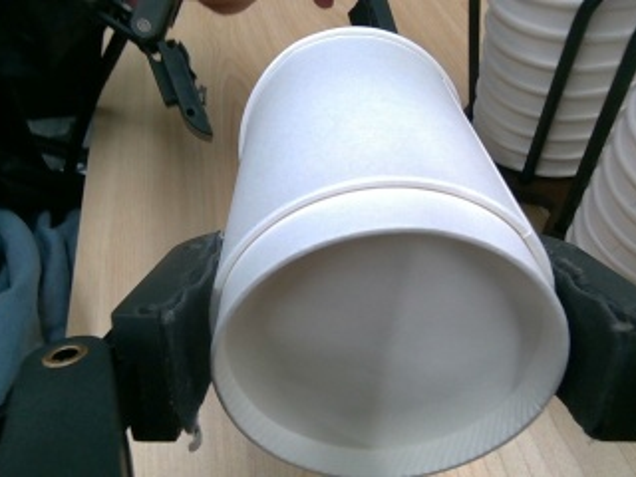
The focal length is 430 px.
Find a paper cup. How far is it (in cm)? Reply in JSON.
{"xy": [390, 352], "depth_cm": 7.9}
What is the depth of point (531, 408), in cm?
7.9
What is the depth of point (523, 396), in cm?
8.0
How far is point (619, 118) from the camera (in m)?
0.170
